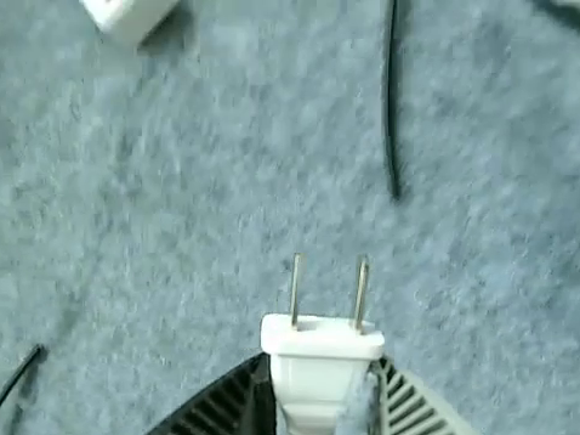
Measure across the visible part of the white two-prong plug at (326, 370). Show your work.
Actual size: about 2.1 cm
Edge pixels: (271, 379), (368, 364)
Size in the image = sqrt((368 - 271)^2 + (379 - 364)^2) = 98 px
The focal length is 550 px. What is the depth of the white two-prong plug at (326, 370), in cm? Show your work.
Distance = focal length * actual size / size in the image = 550 * 2.1 / 98 = 11.8 cm
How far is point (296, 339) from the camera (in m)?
0.117
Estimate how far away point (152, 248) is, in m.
0.229
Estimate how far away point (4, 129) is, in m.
0.234
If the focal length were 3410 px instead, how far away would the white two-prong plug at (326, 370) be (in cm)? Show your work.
Distance = focal length * actual size / size in the image = 3410 * 2.1 / 98 = 73.1 cm
